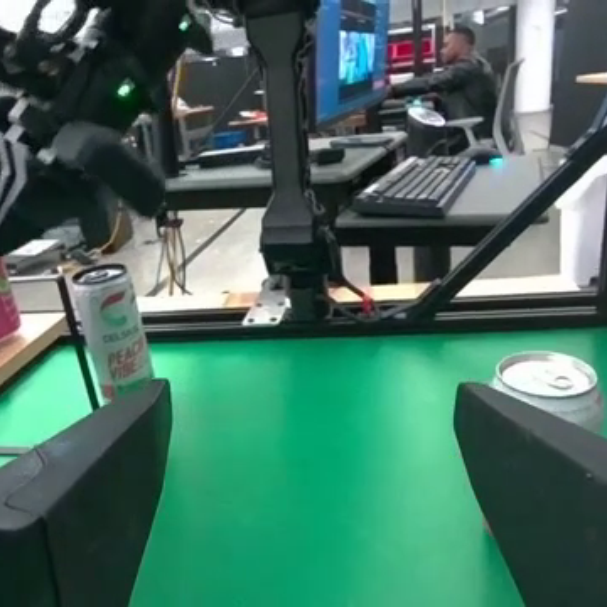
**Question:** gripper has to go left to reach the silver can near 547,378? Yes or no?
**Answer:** No

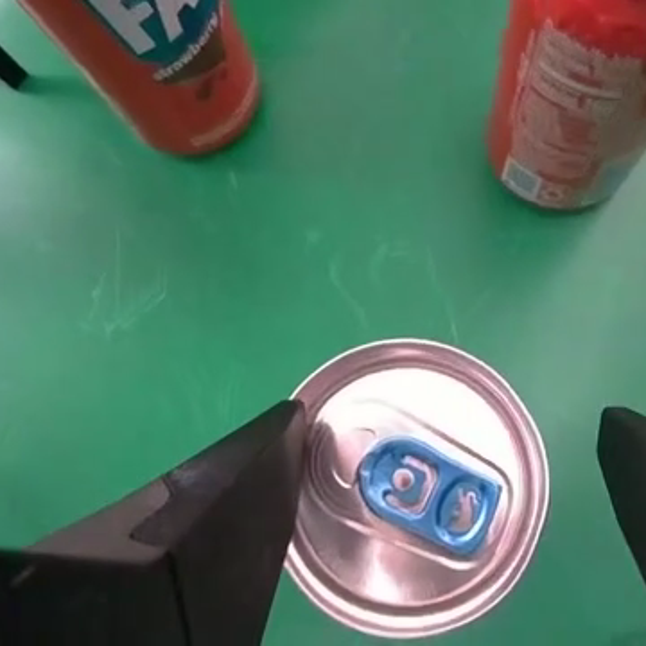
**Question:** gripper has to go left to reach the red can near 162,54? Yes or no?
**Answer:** Yes

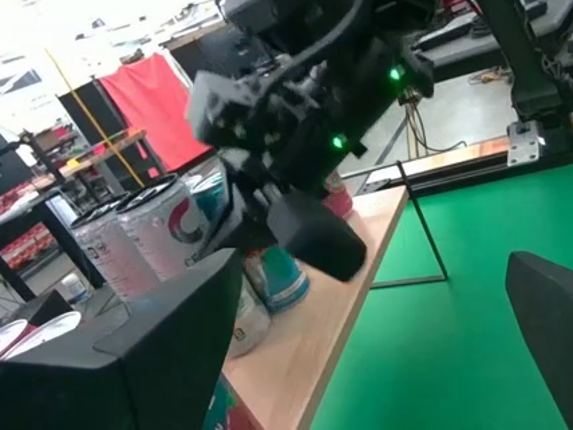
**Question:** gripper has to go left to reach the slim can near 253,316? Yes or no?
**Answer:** Yes

